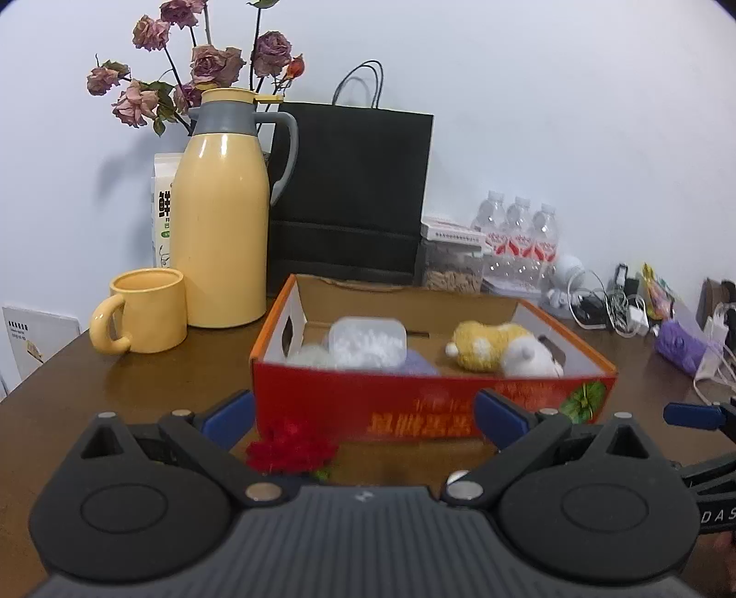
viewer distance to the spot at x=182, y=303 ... 36.9 centimeters
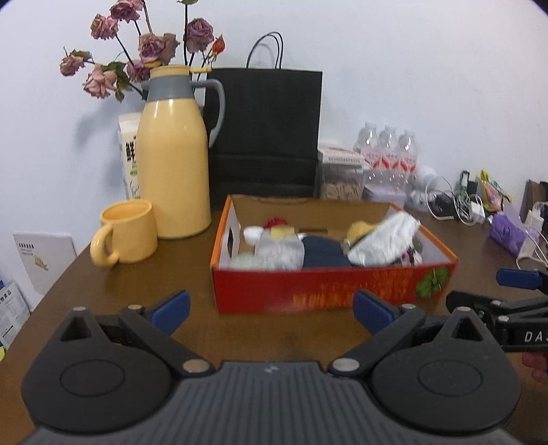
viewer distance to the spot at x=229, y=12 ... 47.3 centimeters
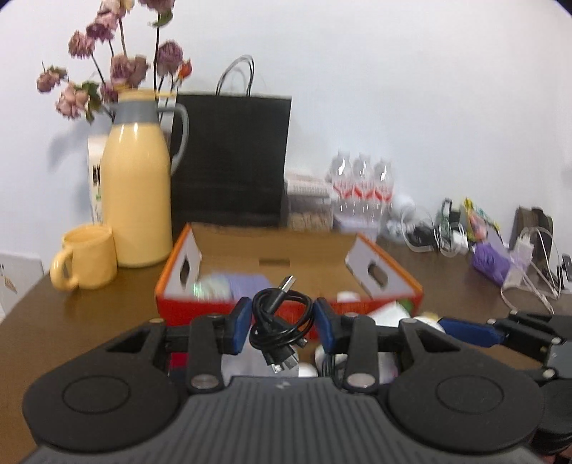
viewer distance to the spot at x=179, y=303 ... 25.5 centimeters
